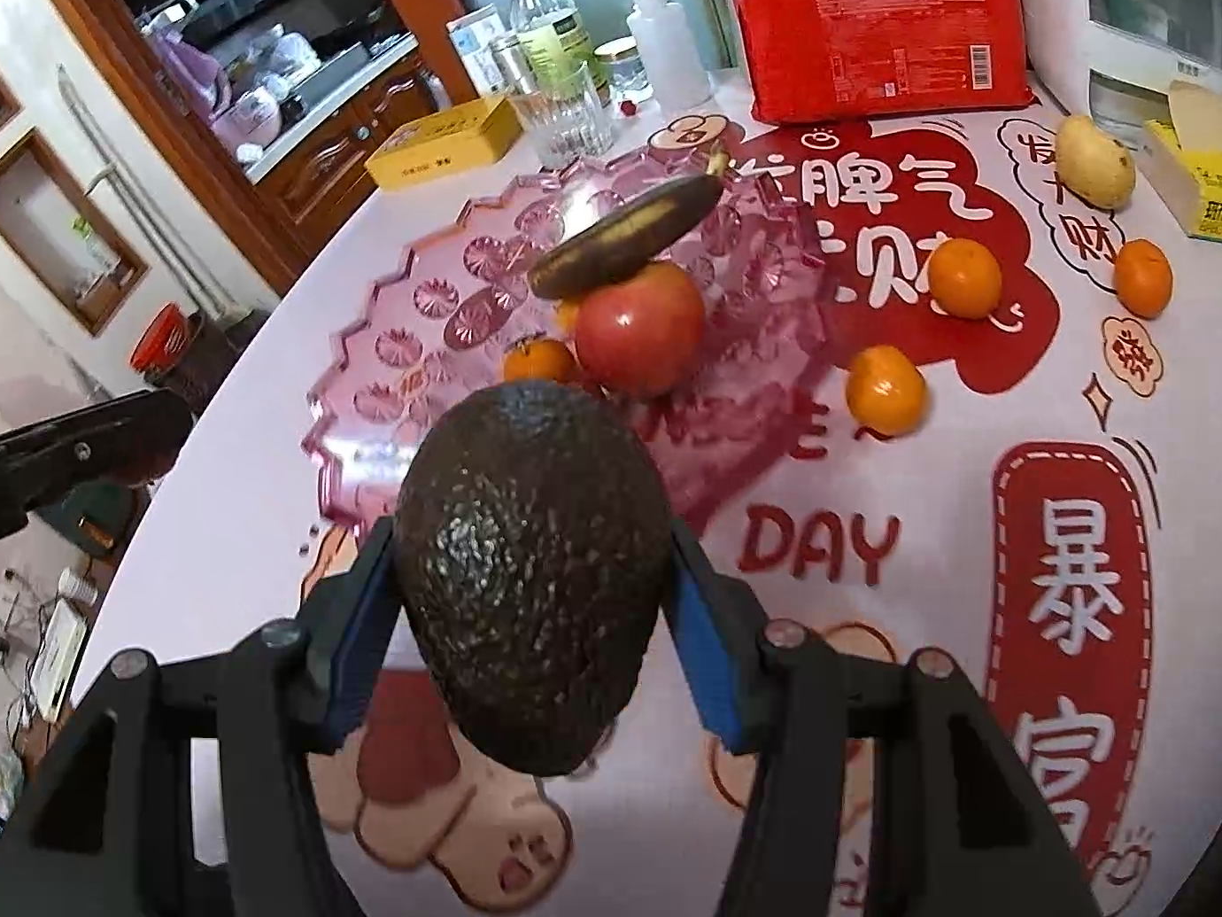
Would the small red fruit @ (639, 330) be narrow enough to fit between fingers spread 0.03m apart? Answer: no
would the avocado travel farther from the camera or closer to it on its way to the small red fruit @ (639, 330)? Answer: farther
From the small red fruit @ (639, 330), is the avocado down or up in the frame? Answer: down
